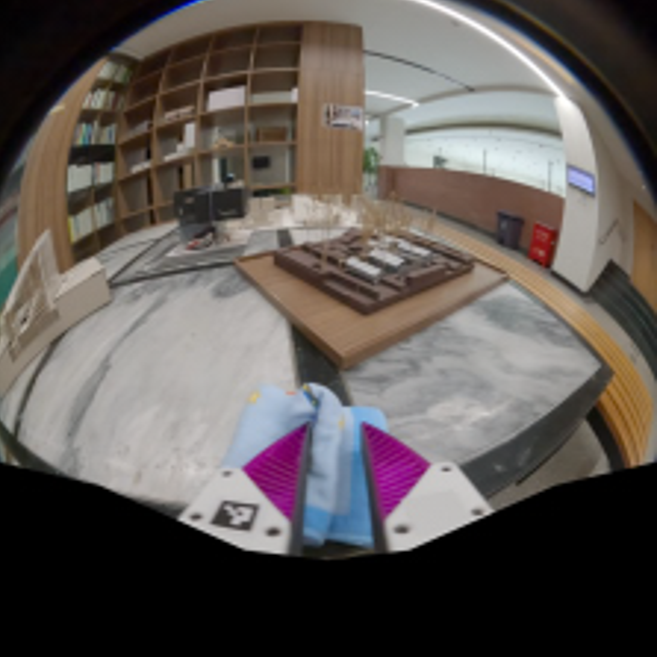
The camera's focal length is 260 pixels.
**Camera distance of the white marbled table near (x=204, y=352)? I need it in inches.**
13

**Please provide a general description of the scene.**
The photo shows an indoor space viewed through a wide-angle lens, with a large marble-patterned table in the foreground. A dark brown model-like structure rests on a wooden base on the table, and a gripper with purple inner surfaces is visible at the bottom edge. Wooden shelving stands in the background on the left, while a red bin and a dark bin stand near a low wall on the right.

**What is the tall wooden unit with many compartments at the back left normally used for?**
Storing and displaying books and other items.

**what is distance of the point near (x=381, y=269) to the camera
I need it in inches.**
18

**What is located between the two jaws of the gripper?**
A light blue cloth is located between the two jaws of the gripper.

